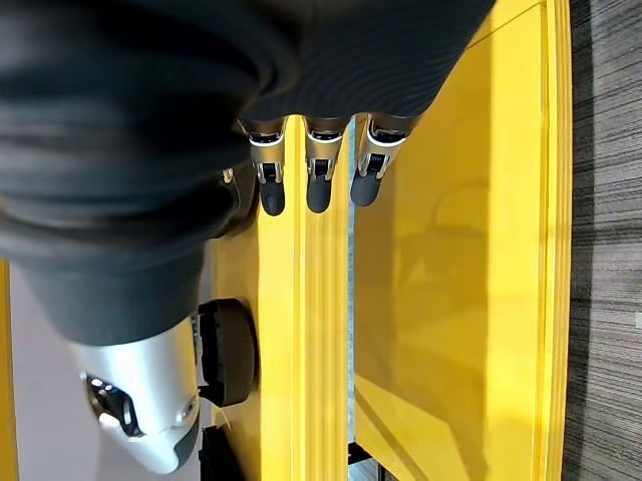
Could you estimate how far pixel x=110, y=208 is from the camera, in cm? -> Depth: 5.5 cm.
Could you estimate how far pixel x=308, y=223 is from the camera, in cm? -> Depth: 23.6 cm.
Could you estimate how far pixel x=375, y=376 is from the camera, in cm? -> Depth: 64.4 cm.
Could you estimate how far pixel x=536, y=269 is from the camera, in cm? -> Depth: 37.3 cm.
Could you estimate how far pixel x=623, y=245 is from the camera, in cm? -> Depth: 42.4 cm.
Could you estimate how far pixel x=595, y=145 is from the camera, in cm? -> Depth: 44.8 cm.
